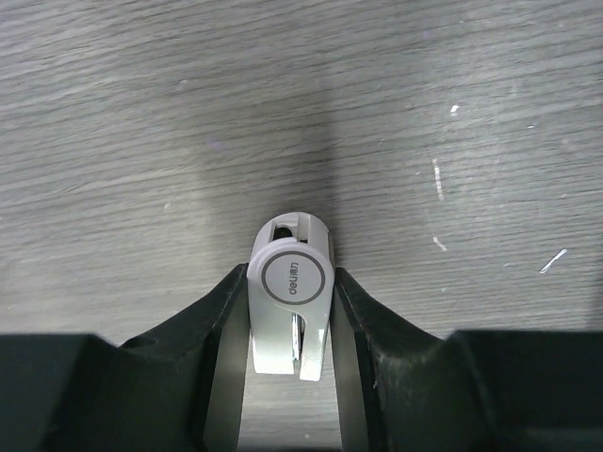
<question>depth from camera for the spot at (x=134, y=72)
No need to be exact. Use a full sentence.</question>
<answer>The camera is separated from the spot at (x=134, y=72) by 129 millimetres.</answer>
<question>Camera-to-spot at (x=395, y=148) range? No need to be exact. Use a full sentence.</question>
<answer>The z-distance from the camera to the spot at (x=395, y=148) is 132 millimetres.</answer>
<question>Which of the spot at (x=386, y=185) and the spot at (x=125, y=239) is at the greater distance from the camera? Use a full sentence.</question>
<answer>Of the two, the spot at (x=386, y=185) and the spot at (x=125, y=239), the farther is the spot at (x=125, y=239).</answer>
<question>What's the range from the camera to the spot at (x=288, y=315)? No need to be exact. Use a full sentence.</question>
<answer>In camera coordinates, the spot at (x=288, y=315) has a depth of 127 millimetres.</answer>
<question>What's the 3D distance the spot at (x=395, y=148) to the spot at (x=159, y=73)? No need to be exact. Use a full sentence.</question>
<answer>From the spot at (x=395, y=148) to the spot at (x=159, y=73) it is 87 millimetres.</answer>
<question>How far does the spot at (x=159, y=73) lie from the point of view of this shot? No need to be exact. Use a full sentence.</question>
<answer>In this image, the depth of the spot at (x=159, y=73) is roughly 128 millimetres.</answer>
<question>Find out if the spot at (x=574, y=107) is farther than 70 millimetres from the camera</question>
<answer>yep</answer>
